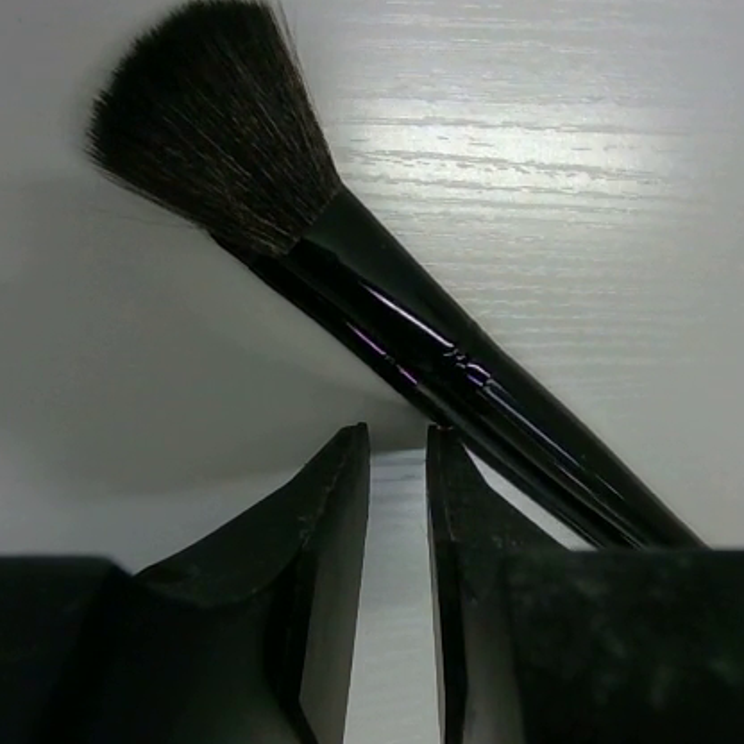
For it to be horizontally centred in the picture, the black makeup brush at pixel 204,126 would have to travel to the right.
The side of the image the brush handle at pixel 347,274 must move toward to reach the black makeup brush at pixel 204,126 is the left.
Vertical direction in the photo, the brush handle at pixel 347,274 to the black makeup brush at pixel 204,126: up.
